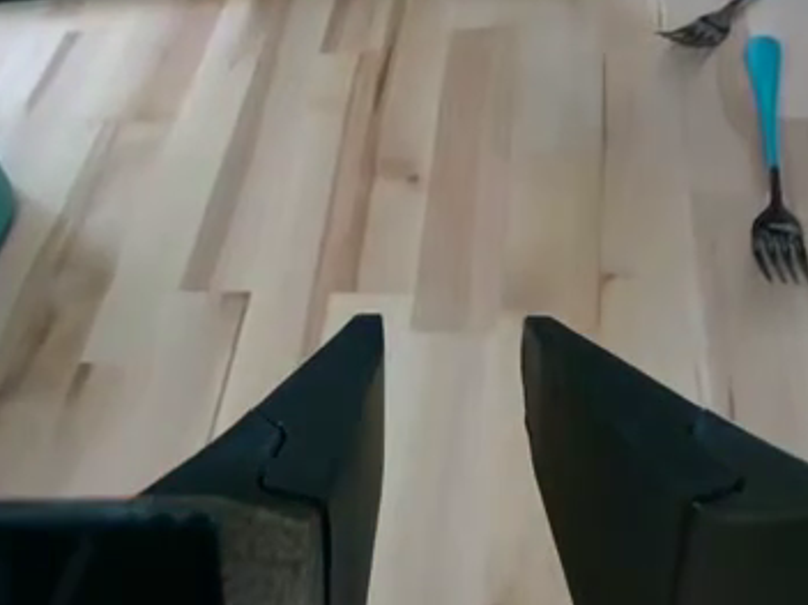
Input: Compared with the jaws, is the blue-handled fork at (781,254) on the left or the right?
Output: Right.
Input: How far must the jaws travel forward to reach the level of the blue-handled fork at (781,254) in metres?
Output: 0.217 meters.
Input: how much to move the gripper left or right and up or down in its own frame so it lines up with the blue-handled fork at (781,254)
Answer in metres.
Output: Right: 0.170 meters / down: 0.077 meters.
